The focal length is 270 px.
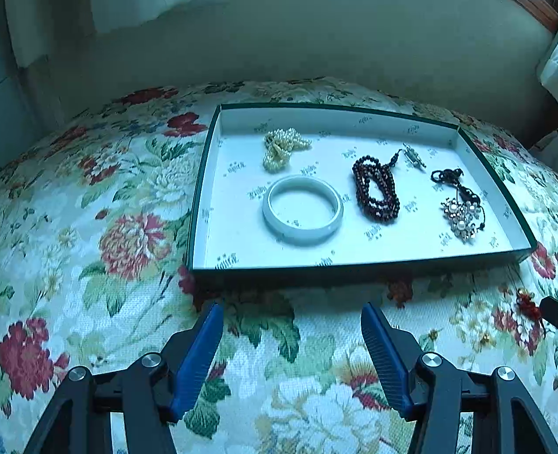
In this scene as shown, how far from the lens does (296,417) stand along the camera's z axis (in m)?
0.14

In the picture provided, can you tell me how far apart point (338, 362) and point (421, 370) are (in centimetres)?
10.4

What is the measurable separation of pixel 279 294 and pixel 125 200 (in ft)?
0.59

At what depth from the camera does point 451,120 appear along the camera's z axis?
17.13 inches

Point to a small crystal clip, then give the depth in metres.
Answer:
(414, 156), 0.288 metres

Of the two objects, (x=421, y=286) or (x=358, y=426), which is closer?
(x=358, y=426)

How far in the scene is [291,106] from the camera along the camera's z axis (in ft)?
0.96

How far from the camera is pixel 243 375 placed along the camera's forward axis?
6.03 inches

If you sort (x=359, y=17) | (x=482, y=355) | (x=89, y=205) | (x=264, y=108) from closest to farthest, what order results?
(x=482, y=355)
(x=89, y=205)
(x=264, y=108)
(x=359, y=17)

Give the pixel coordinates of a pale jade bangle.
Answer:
(303, 209)

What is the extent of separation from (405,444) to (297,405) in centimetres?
8.3

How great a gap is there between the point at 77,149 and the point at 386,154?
41.7 centimetres

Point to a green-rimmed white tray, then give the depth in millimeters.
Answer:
(499,184), 243 millimeters

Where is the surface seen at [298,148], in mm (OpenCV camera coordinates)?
(21, -87, 291)

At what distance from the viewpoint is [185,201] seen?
24.0 cm

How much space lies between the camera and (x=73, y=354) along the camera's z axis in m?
0.14

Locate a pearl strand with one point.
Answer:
(282, 150)

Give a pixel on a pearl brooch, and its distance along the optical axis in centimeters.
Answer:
(461, 216), 22.8 centimeters

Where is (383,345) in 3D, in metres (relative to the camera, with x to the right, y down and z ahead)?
(0.037, 0.042, 0.085)

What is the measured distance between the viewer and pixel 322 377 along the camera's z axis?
0.15m

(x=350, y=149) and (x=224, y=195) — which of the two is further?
(x=350, y=149)

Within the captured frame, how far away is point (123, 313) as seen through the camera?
6.78 inches
